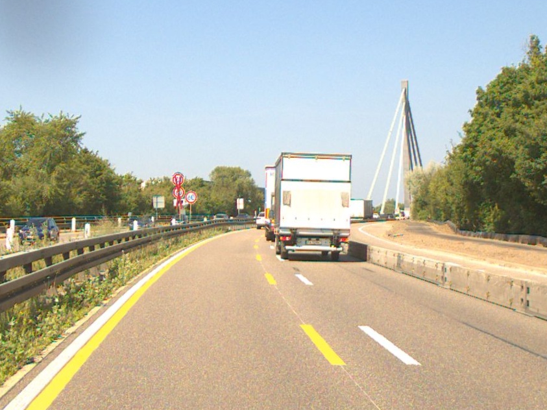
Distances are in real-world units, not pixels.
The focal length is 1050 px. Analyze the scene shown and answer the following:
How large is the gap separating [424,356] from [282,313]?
494 centimetres

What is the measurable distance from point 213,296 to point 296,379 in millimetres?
9376

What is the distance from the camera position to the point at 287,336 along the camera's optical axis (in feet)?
42.7

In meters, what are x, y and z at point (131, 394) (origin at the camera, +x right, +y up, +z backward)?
(-1.17, -1.49, -8.60)

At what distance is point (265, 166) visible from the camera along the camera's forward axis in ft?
188

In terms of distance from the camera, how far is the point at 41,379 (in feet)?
30.5

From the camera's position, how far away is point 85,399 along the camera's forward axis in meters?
8.37

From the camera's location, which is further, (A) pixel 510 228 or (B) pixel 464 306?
(A) pixel 510 228

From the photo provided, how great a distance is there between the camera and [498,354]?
1164 cm

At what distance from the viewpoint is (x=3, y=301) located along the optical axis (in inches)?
458

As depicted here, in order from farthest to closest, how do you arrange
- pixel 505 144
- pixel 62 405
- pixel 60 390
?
pixel 505 144
pixel 60 390
pixel 62 405

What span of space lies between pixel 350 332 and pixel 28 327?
4266 millimetres

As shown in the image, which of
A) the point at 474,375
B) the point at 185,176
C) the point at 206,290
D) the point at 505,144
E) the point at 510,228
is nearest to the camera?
the point at 474,375

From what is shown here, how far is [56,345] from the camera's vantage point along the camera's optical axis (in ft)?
38.2

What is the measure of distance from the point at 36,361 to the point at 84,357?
58 cm

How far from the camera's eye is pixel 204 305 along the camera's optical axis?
17263mm

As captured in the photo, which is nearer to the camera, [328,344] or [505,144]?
[328,344]

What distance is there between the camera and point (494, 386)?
375 inches

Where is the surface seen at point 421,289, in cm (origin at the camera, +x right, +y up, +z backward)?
(296, -163, -2122)

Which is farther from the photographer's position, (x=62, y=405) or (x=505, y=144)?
(x=505, y=144)

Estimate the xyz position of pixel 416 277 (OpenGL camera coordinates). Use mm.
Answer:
(3494, -1687, -25834)

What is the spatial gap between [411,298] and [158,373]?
10315 mm

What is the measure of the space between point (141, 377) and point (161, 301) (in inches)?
334
